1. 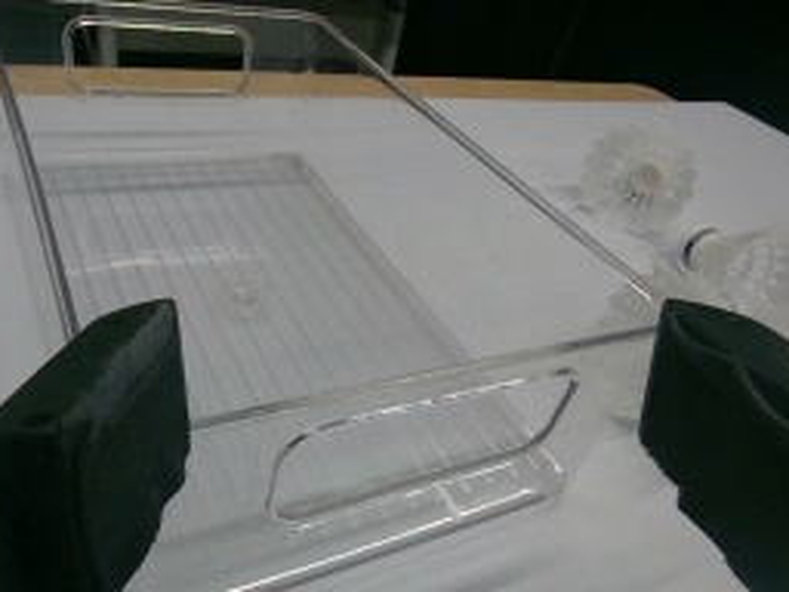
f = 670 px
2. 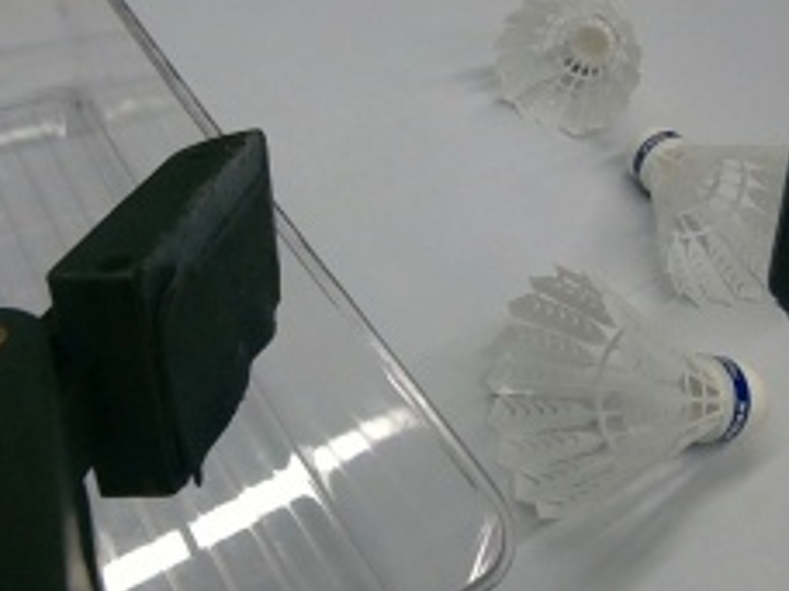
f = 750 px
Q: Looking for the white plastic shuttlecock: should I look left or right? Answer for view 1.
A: right
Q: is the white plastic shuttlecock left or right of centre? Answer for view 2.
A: right
